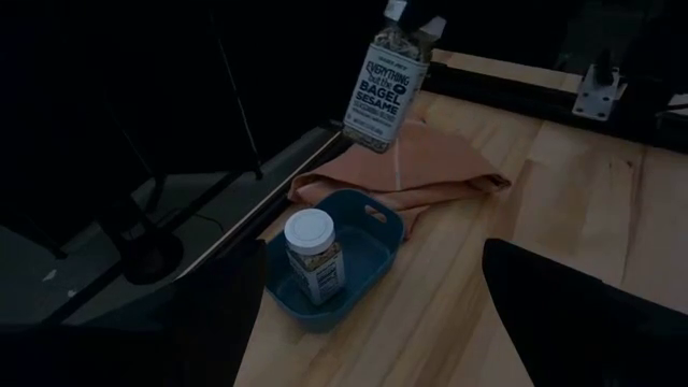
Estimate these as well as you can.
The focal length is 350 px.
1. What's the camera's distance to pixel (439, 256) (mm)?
~412 mm
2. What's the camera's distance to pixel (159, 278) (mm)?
~1405 mm
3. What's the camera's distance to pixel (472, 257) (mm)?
~408 mm
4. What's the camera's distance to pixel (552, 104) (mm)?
~607 mm
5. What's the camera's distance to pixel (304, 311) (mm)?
~370 mm
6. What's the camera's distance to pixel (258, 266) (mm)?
~96 mm
